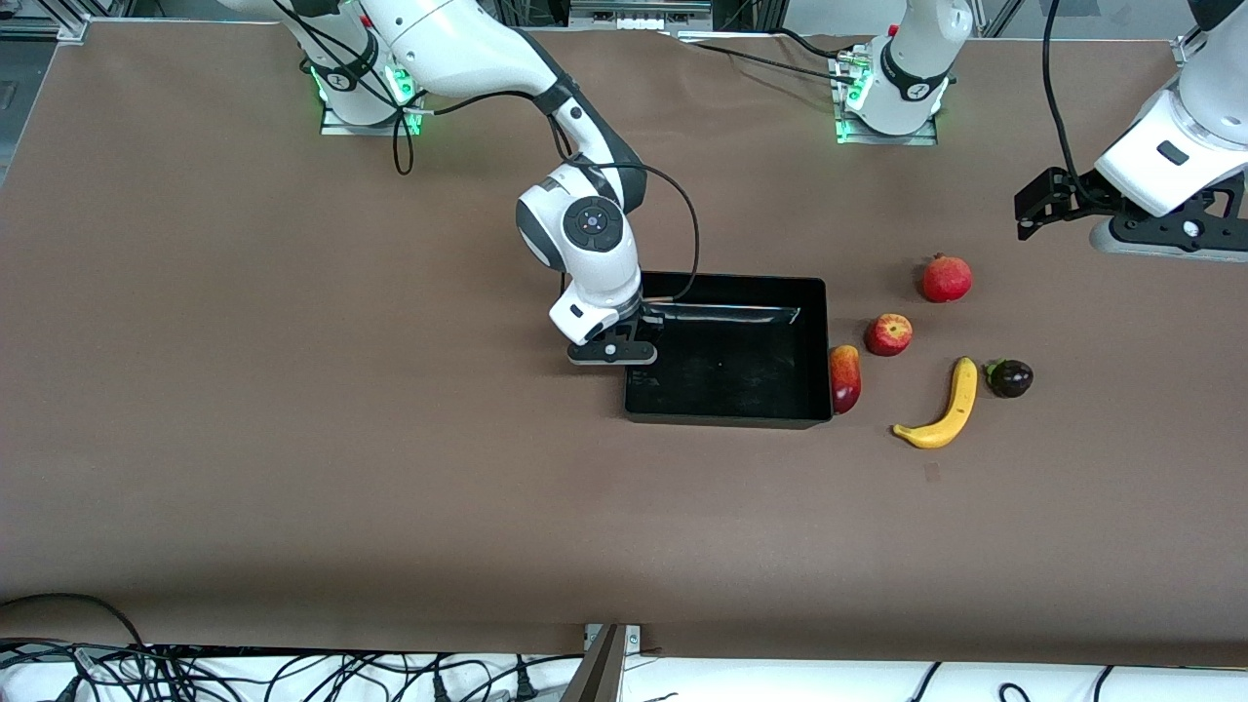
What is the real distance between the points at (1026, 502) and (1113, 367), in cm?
30.5
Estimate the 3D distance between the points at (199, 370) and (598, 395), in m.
0.691
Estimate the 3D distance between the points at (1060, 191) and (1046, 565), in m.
0.691
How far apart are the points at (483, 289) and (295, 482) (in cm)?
44.4
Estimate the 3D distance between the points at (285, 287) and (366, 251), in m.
0.156
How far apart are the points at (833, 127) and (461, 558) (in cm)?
105.2
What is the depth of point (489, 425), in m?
1.069
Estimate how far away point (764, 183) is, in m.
1.221
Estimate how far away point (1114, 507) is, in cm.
102.8
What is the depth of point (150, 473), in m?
1.042
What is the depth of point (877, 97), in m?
1.212
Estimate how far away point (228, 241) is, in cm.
118.1
